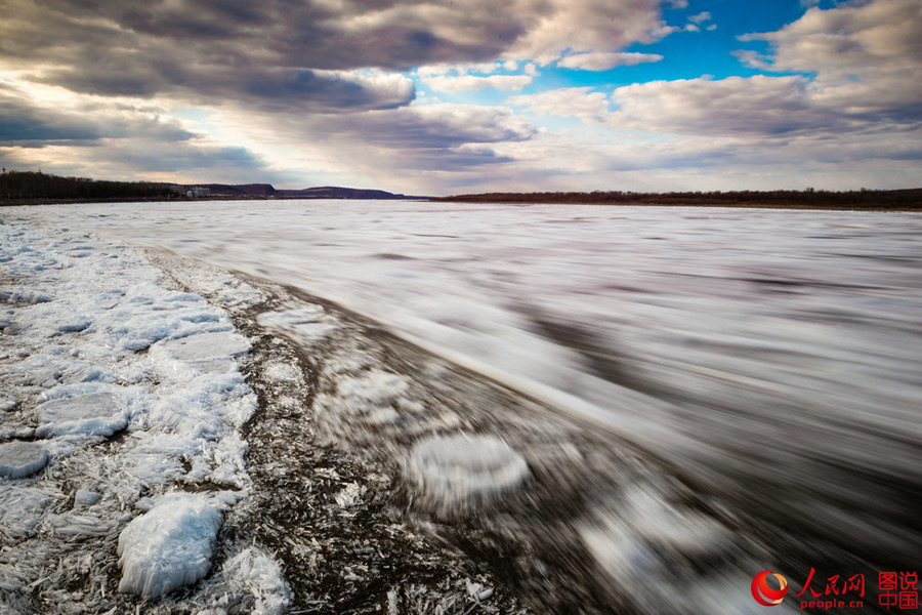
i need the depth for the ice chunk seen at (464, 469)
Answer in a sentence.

As far as I can tell, the ice chunk seen at (464, 469) is 2.17 m from the camera.

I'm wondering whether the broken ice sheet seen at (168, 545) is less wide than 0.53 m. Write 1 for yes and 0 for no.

1

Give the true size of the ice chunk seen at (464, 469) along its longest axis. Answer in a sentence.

Along its longest axis, the ice chunk seen at (464, 469) measures 0.55 m.

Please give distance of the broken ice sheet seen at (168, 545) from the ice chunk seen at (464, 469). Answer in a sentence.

The direct distance between the broken ice sheet seen at (168, 545) and the ice chunk seen at (464, 469) works out to 1.14 m.

